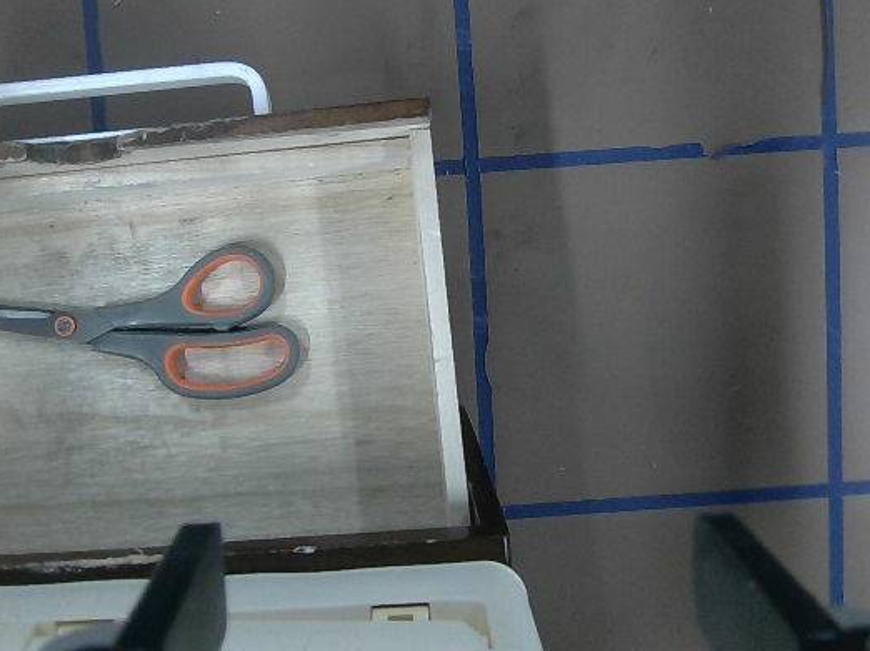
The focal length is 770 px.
How far do I shift left or right to line up with the scissors?
Answer:
Left: 12.4 centimetres
From the camera, how far is the scissors?
Answer:
40.7 centimetres
